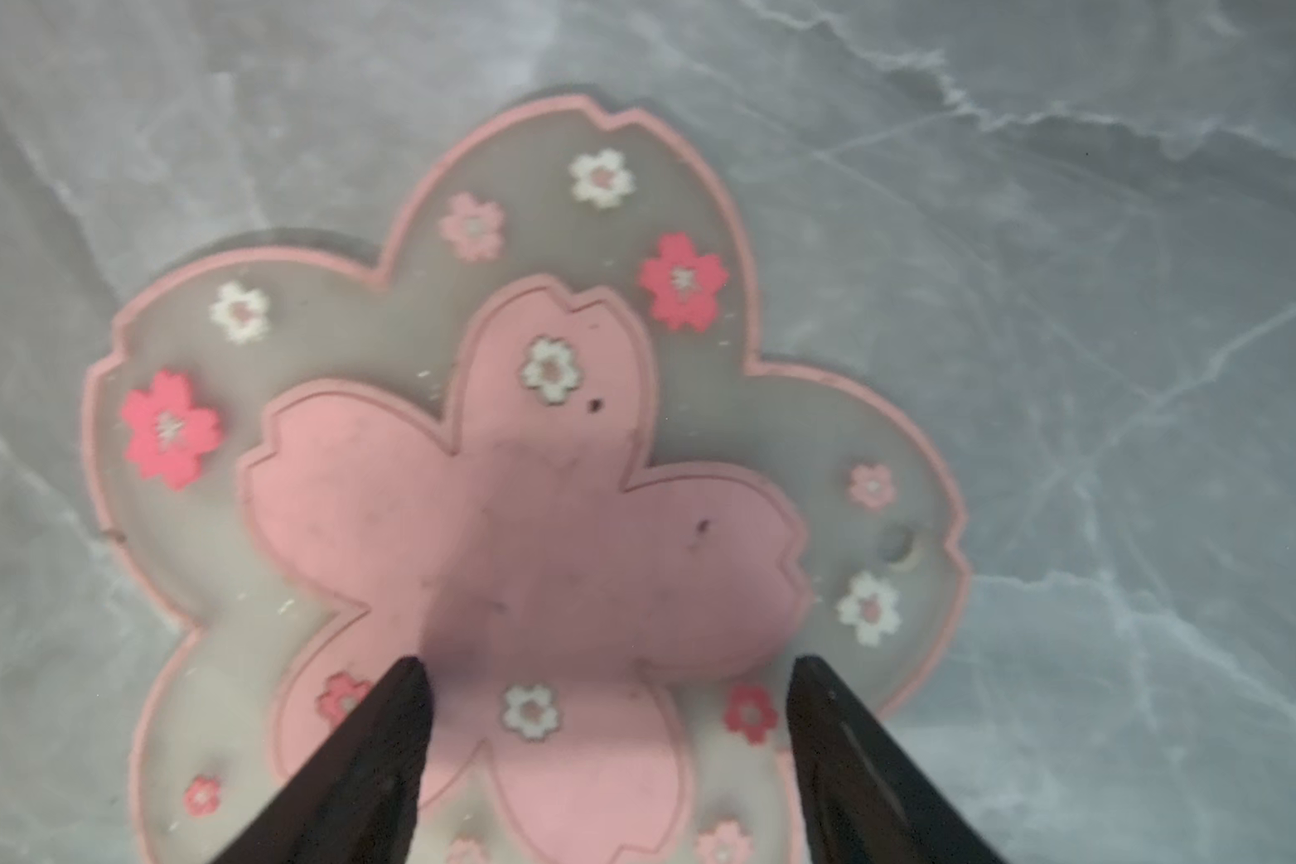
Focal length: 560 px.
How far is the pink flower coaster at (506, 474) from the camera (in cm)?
10.1
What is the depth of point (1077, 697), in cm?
10.5
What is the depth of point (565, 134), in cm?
9.9
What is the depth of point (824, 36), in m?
0.10
